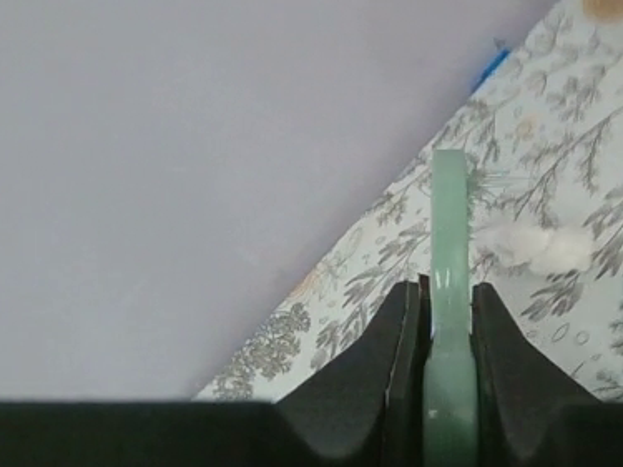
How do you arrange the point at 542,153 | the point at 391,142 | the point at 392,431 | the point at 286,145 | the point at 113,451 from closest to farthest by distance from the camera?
the point at 113,451
the point at 392,431
the point at 542,153
the point at 286,145
the point at 391,142

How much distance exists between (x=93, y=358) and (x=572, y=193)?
28.4 cm

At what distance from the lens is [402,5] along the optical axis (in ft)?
1.261

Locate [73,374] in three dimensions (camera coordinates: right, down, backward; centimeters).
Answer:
(-13.0, 7.9, -44.2)

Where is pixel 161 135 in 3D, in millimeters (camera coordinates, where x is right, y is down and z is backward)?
(-71, -49, -374)

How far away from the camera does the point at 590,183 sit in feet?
1.143

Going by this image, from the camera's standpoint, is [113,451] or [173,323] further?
[173,323]

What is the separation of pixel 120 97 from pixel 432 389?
0.288 meters

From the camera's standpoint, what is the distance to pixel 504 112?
0.404 metres

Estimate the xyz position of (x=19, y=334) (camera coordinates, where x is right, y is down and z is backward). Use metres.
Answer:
(-0.148, 0.052, -0.411)

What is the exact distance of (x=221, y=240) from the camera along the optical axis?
429 mm

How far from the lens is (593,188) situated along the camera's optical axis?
346 mm

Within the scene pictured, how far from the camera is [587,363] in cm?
31.5

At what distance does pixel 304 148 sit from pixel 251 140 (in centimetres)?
3.3

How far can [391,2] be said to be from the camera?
0.380 m

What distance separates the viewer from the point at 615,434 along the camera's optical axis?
32 mm

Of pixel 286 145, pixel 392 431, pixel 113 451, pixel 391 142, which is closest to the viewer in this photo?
pixel 113 451

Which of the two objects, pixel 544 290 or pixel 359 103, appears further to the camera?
pixel 359 103

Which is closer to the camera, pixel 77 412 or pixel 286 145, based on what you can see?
pixel 77 412

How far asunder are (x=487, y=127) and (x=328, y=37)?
10.7 centimetres

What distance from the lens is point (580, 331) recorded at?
32.2 centimetres

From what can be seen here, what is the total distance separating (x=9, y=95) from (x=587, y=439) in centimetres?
34.0
